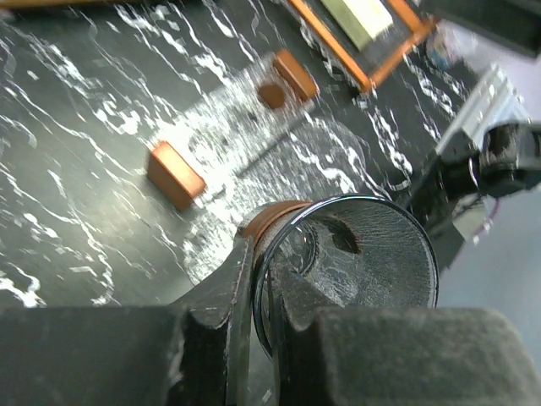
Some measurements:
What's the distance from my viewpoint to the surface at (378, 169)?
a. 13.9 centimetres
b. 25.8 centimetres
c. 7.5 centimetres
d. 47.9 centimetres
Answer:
d.
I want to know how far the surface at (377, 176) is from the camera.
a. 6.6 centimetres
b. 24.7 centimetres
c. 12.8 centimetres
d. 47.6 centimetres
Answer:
d.
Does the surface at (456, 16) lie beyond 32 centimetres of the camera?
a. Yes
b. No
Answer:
b.
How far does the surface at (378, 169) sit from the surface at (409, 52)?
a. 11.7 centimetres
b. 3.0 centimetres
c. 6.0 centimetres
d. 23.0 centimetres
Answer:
d.
